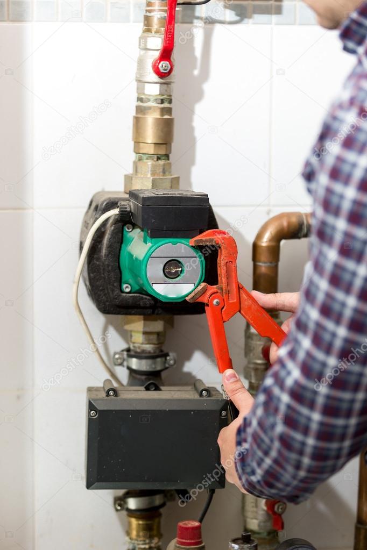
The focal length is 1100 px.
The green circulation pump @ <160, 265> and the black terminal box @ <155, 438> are 0.2 m apart.
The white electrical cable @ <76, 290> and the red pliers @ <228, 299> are 0.2 m apart.
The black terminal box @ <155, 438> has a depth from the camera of 1.2 m.
